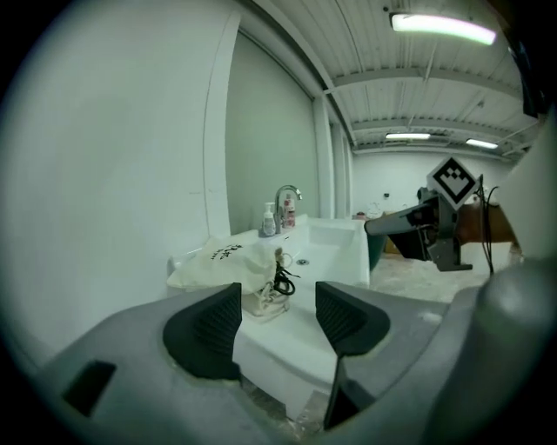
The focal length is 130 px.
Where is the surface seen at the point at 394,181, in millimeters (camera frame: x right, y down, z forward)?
(3568, -1210, 3184)

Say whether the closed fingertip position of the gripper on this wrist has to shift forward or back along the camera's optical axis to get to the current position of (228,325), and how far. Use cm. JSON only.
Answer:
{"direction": "back", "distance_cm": 4.2}

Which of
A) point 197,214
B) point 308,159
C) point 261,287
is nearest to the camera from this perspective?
point 261,287

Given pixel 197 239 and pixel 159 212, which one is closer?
pixel 159 212

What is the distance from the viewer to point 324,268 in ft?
1.954

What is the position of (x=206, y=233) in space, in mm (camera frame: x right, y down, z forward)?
(-269, 49, 456)

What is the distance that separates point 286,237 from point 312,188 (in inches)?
45.90

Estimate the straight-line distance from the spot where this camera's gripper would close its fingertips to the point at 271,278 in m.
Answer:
0.130

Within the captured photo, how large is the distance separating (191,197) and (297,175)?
1082mm

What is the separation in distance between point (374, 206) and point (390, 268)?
8.504 ft

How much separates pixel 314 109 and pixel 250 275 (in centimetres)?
237.8

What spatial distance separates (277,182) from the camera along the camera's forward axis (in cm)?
101.8

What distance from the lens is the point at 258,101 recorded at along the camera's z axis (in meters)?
0.771

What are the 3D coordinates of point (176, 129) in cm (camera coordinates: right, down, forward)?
(-34.1, -30.6, 31.9)

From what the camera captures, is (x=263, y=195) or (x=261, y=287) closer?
(x=261, y=287)

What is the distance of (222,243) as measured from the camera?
48.0 centimetres

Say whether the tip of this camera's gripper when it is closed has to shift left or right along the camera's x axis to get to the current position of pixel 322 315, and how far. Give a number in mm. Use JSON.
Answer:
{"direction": "right", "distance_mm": 23}

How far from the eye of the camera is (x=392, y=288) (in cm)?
108.4

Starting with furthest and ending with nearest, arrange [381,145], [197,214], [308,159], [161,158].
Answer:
[381,145] → [308,159] → [197,214] → [161,158]

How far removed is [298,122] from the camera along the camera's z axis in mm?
1272

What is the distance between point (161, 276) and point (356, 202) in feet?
15.484

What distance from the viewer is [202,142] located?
0.403 m

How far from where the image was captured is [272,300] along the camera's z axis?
0.770 ft

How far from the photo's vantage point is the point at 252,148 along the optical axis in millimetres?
780

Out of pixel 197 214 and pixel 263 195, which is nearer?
pixel 197 214

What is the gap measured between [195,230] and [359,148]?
15.852 feet

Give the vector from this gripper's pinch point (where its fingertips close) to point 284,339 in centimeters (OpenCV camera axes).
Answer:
(0.0, 11.9, 4.2)
